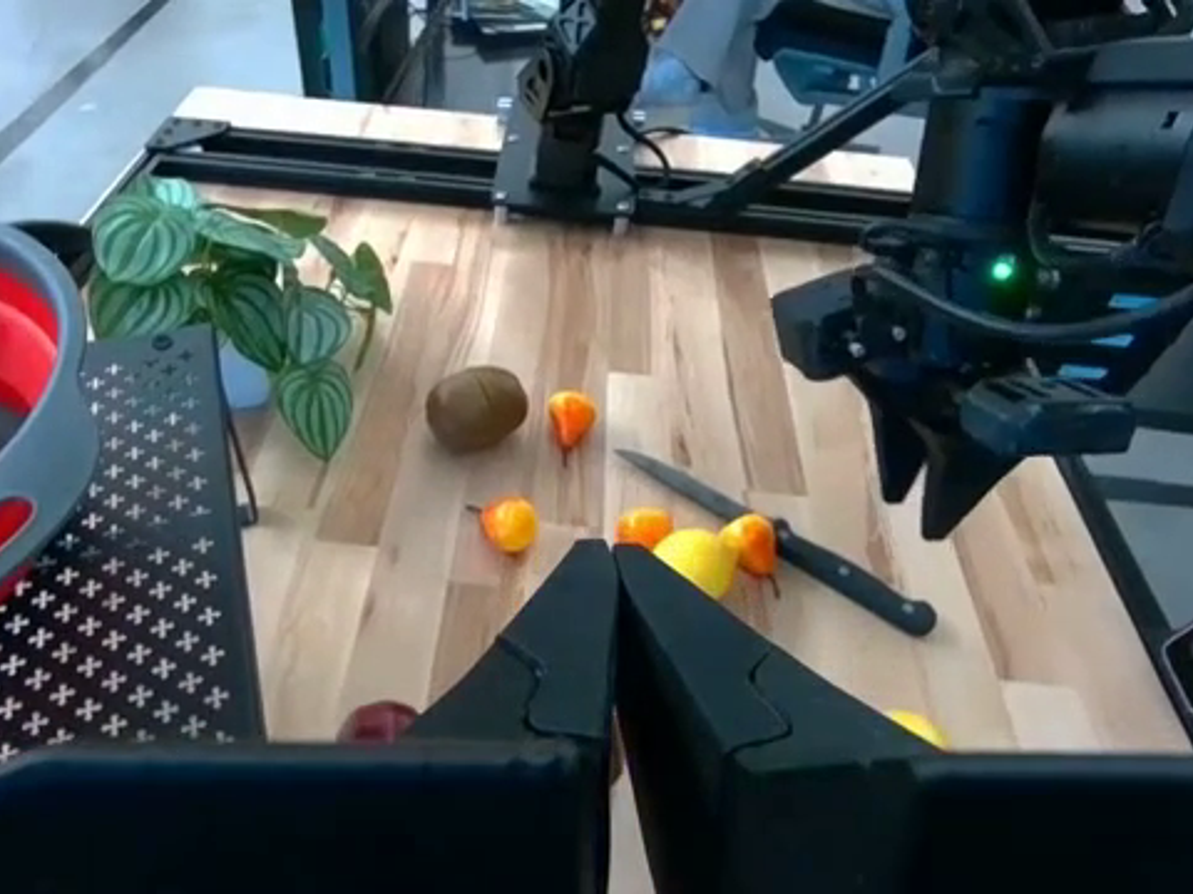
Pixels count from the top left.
> A robot computes the horizontal offset from the brownish-green oval fruit @ (x=475, y=408) to the knife @ (x=908, y=612) in image pixels, with x increasing rightward. Is that offset negative or positive?
positive
> Seen by the camera, which item is not farther right, the brownish-green oval fruit @ (x=475, y=408) or the knife @ (x=908, y=612)?
the brownish-green oval fruit
